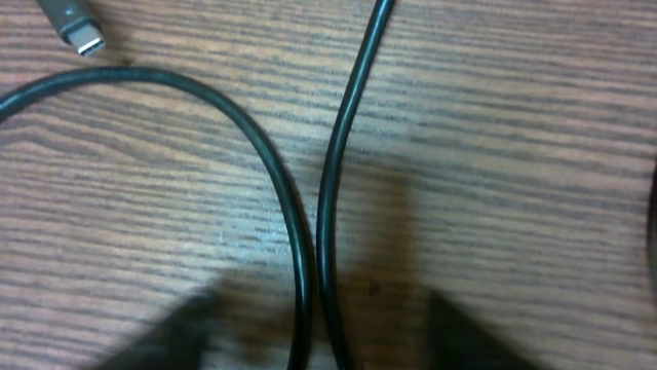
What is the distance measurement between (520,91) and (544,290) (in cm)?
5.9

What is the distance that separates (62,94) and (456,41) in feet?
0.42

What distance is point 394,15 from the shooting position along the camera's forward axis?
10.4 cm

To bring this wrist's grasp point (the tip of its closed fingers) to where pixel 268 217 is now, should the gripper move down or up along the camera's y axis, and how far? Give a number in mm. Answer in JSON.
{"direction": "up", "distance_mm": 24}

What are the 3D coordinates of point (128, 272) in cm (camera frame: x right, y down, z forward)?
(-6.3, 2.9, 10.5)

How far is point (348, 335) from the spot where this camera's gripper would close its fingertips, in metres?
0.01

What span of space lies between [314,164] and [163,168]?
0.159 ft

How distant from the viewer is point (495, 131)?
0.329 feet

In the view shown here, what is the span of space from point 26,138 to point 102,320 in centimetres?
6.5

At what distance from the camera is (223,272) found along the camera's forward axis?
10.3 centimetres

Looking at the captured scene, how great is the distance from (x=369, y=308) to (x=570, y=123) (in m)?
0.08

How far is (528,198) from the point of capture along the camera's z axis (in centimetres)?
9.9

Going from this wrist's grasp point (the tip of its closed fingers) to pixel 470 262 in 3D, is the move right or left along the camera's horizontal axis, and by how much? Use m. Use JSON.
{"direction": "right", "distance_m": 0.043}

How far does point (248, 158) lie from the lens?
105mm

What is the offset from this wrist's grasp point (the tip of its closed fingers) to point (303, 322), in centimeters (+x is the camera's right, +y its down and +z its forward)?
(-0.6, 0.6, 0.4)

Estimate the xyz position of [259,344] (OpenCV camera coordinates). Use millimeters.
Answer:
(-20, 49, 102)

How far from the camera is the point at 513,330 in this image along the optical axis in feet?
0.32

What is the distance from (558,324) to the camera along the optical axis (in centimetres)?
9.6

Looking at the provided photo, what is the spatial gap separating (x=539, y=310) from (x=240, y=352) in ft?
0.30

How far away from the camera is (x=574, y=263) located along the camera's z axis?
9.7 centimetres

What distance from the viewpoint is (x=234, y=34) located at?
0.11m

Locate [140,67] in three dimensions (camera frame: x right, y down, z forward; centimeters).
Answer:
(-6.0, -3.7, 10.7)
